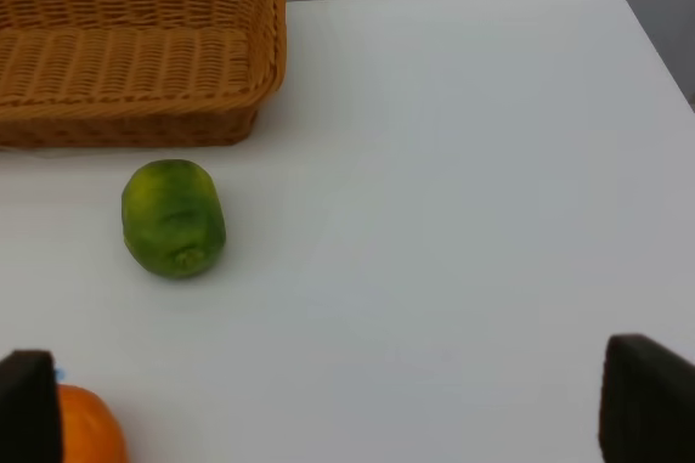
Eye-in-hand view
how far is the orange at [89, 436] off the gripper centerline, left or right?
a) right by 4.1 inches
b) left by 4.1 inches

b)

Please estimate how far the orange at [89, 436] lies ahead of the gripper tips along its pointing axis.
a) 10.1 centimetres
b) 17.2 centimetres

b)

